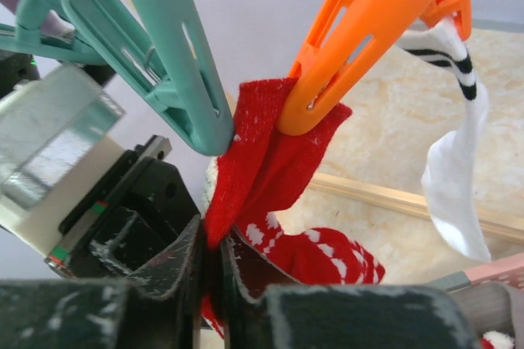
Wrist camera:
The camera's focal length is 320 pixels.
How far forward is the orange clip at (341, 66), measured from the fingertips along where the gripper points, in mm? 15
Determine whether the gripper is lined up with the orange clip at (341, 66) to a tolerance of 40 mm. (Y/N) N
